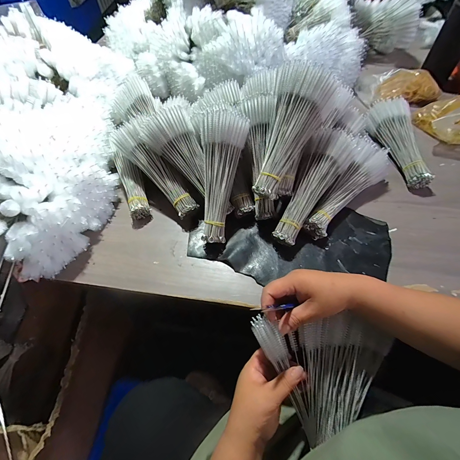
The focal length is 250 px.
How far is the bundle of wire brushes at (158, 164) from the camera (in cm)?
52.1
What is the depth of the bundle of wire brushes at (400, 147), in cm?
56.9
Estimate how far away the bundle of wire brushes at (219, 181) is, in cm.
47.4
